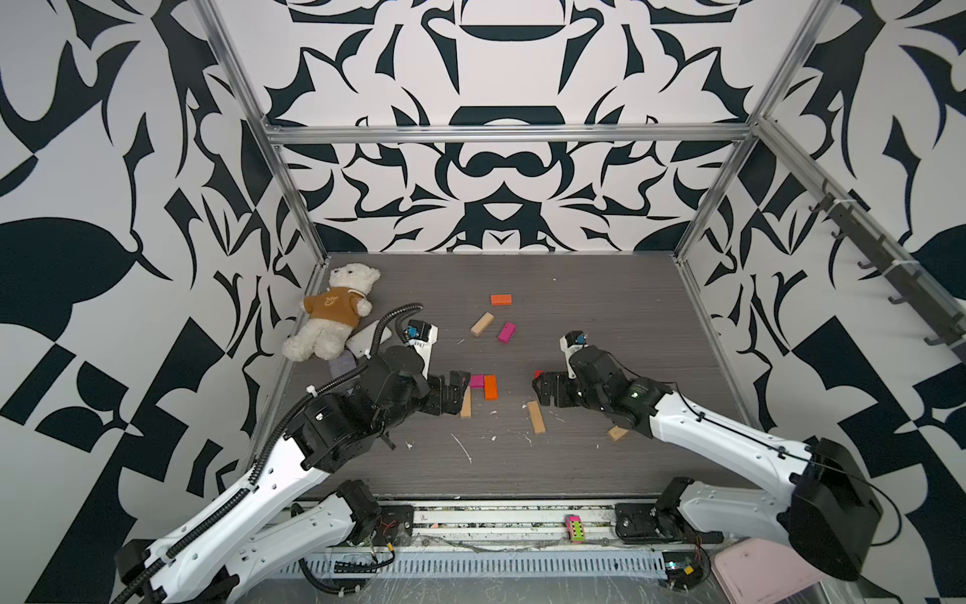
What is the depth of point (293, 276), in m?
1.120
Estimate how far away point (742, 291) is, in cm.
100.1
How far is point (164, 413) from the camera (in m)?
0.667
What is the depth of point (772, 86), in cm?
85.9
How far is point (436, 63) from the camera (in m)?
0.831
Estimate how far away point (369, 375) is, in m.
0.487
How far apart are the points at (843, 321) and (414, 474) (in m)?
0.907
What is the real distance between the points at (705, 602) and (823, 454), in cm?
44.3
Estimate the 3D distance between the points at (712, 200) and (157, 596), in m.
1.345
